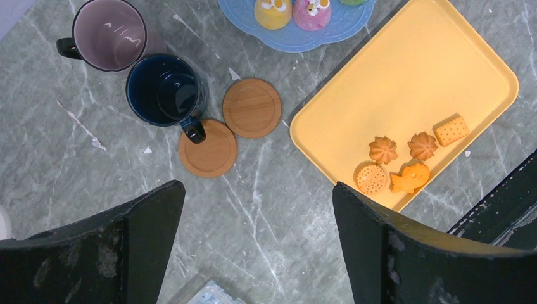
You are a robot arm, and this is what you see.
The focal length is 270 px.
Q1. After giving the photo a quarter turn to the left, is the gripper below or above the dark-blue mug near <164, 88>?
A1. Above

Q2. Does the yellow tray near <427, 73> come after or before the image centre in a left-to-right scan?
A2. After

Q3. From the camera's view, which way, right or left, would the translucent mauve mug near <114, 38> need to slide to meet the gripper?
A3. Right

Q4. Which side of the image, right or left, is nearer to the translucent mauve mug near <114, 38>?
A4. Left

